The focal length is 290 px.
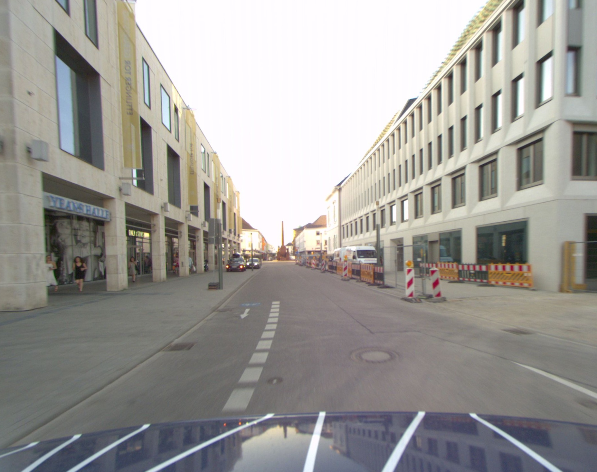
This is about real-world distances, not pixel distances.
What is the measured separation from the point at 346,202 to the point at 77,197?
36.5 m

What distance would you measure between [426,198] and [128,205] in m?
18.4

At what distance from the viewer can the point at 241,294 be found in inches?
536

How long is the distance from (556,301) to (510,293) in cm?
198

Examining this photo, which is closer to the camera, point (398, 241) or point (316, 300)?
point (316, 300)

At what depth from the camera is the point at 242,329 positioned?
7.10 metres

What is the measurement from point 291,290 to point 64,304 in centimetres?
873

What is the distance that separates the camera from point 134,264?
744 inches

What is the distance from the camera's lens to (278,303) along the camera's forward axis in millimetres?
10657

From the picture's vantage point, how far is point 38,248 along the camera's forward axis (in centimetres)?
970

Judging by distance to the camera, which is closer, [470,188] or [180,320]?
[180,320]

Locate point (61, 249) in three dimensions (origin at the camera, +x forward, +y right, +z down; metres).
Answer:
(15.48, -11.48, 0.75)

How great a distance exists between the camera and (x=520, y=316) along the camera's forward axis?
719 cm

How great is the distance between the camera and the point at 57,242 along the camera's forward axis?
15.3 m

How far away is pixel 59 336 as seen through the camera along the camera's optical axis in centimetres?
672

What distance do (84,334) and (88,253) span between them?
41.8 ft

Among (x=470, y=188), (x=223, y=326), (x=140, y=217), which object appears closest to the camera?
(x=223, y=326)

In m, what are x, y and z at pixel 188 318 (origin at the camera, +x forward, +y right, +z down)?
(8.57, -3.11, 2.40)

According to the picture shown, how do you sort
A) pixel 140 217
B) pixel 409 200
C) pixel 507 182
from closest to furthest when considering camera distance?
pixel 507 182, pixel 140 217, pixel 409 200

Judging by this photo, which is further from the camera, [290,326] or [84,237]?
[84,237]

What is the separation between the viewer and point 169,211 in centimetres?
2088

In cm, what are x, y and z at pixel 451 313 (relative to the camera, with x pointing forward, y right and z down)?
(803, 453, 225)

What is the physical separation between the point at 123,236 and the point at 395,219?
21556 millimetres
